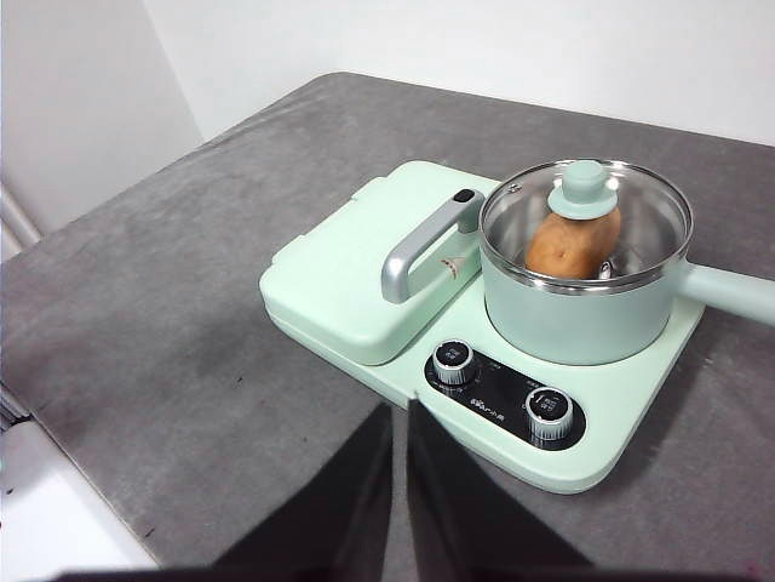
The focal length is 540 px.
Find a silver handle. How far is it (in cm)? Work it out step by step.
Pixel: (418, 249)
Endpoints: (381, 292), (482, 192)
Apparent size = sqrt((482 - 381)^2 + (292 - 192)^2) = 142 px
Real size ≈ 13.3 cm
Depth = focal length * real size / apparent size = 540 * 13.3 / 142 = 50.6 cm
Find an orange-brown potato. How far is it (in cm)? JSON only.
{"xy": [569, 246], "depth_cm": 42.0}
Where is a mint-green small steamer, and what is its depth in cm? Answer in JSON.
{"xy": [569, 319], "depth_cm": 39.8}
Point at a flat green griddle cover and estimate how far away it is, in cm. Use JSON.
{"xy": [365, 273], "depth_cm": 50.4}
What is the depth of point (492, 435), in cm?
40.2
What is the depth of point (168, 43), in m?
1.471
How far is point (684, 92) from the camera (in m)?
0.716
